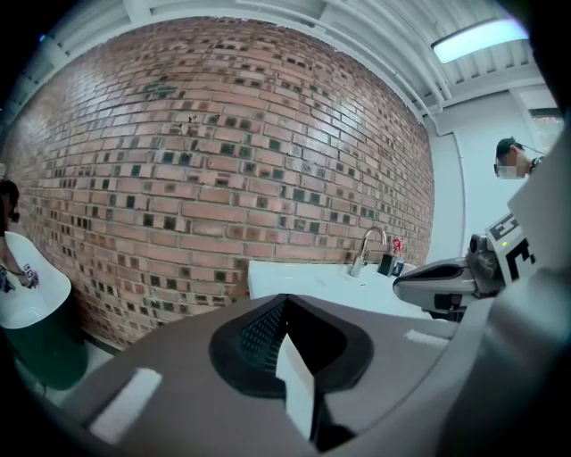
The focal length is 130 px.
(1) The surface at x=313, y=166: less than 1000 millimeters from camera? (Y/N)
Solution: Y.
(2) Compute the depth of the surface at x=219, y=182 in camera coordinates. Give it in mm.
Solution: 444 millimeters or so.
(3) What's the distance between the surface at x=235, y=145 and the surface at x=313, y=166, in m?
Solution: Around 0.332 meters, point to point.
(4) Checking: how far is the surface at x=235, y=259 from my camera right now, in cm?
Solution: Somewhere near 48.9 centimeters.
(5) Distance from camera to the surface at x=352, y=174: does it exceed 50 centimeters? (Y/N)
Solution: Y.
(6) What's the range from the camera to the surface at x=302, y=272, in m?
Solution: Maybe 0.540 meters.
